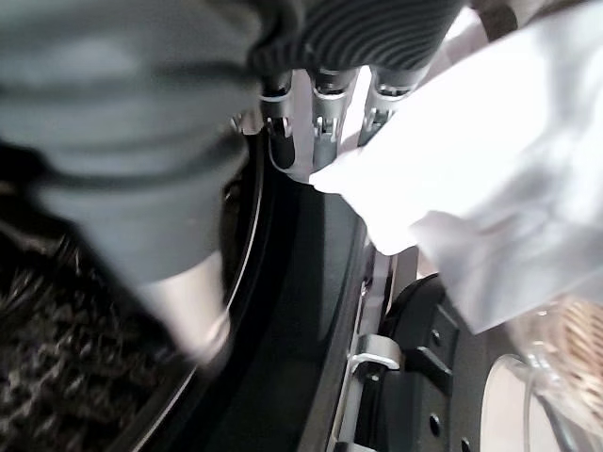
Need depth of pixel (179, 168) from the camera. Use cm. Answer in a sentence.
The distance between the camera and pixel (179, 168) comes out to 6.2 cm.
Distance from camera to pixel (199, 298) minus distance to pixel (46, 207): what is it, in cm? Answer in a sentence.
Subtracting the depth of pixel (46, 207) from that of pixel (199, 298) gives 3.2 cm.
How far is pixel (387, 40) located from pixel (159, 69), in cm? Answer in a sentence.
The distance separating pixel (387, 40) and pixel (159, 69) is roughly 4.8 cm.
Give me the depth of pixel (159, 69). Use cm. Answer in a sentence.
In this image, the depth of pixel (159, 69) is roughly 4.7 cm.
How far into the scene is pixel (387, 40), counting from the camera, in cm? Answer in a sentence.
The distance from the camera to pixel (387, 40) is 6.4 cm.
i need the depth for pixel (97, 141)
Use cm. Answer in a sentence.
The distance between the lens and pixel (97, 141) is 5.3 cm.
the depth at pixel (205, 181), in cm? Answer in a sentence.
The estimated depth of pixel (205, 181) from the camera is 6.7 cm.
